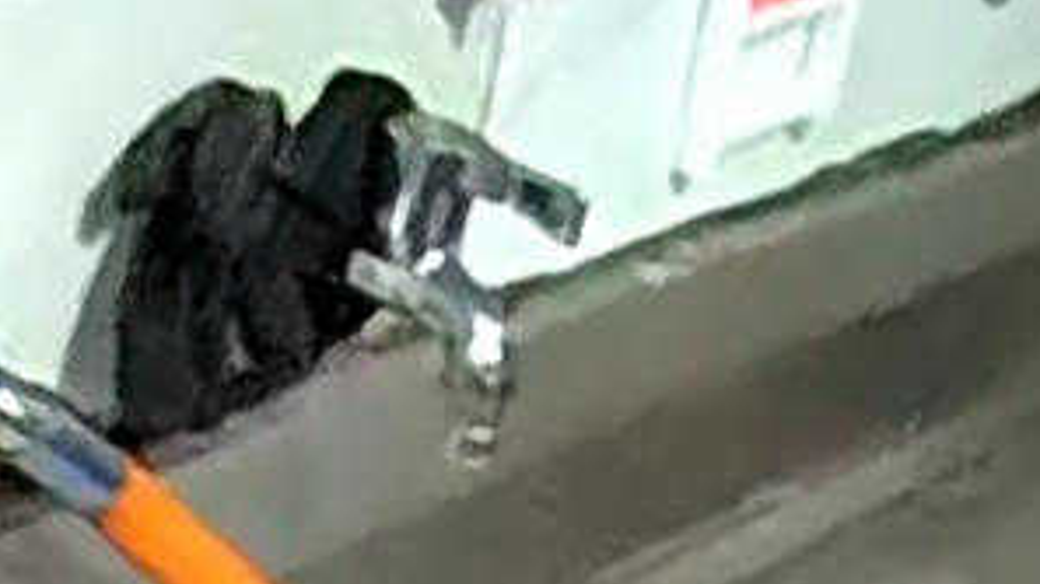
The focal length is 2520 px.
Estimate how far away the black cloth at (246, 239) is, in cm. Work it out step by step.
Endpoints: (216, 78), (216, 426)
Physical size ~ 10.0 cm
Size in the image = 426 - 78 = 348 px
Depth = focal length * physical size / size in the image = 2520 * 10.0 / 348 = 72.4 cm
